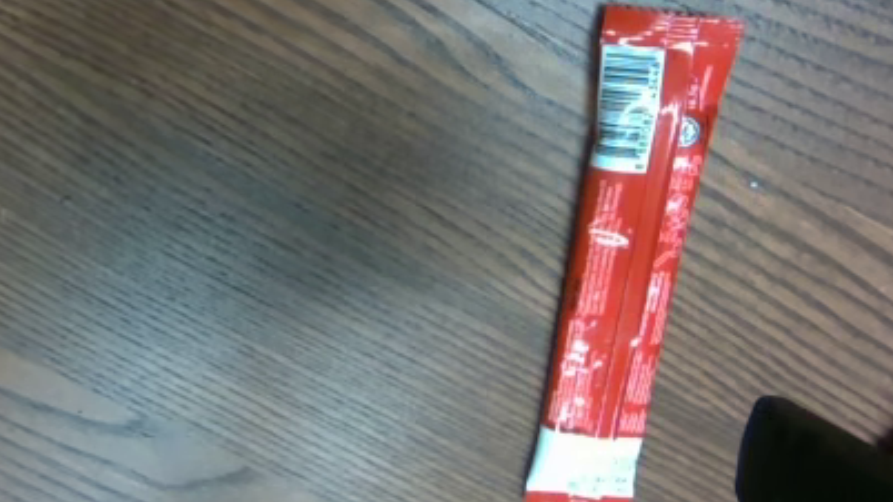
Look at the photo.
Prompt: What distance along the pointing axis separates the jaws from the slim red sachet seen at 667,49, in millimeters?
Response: 113 mm from the fingertips.

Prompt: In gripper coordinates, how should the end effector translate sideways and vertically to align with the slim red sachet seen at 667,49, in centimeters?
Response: Shift 8.4 cm to the right and 2.1 cm up.

